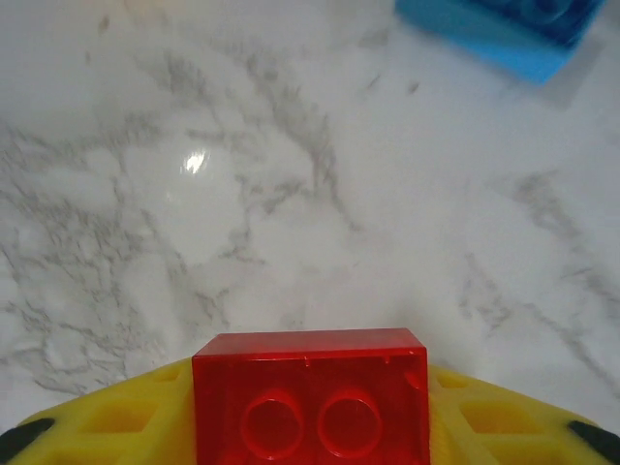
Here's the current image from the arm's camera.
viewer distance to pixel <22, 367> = 5.9in
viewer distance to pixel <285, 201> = 5.9in
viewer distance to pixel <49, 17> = 6.5in
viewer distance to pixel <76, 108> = 6.3in
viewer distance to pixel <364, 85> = 6.0in
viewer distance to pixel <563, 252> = 5.5in
